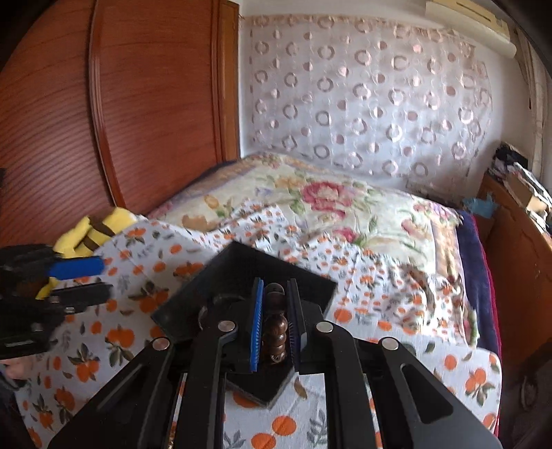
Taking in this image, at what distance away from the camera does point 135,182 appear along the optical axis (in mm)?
772

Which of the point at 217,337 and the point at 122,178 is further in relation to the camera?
the point at 122,178

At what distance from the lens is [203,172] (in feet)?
3.791

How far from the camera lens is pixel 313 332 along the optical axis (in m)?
0.078

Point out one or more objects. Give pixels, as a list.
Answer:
- wooden bead bracelet [274, 332]

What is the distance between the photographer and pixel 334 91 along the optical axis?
58.25 inches

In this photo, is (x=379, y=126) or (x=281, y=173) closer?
(x=281, y=173)

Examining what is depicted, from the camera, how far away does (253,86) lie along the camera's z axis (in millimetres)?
1746

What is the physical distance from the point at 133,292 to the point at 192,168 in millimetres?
978

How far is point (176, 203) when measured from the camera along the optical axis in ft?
2.658

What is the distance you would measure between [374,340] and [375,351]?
0.158 metres

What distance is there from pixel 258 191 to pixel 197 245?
71.8 cm

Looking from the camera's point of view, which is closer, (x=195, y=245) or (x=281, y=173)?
(x=195, y=245)

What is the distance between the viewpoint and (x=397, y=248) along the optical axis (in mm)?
702

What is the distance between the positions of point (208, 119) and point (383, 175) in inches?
60.03

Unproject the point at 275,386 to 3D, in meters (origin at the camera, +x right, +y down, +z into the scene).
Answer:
(0.000, 0.108, 0.122)

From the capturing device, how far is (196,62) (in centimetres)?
77.7

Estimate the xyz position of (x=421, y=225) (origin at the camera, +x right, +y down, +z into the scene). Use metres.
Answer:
(0.682, -0.038, 0.817)
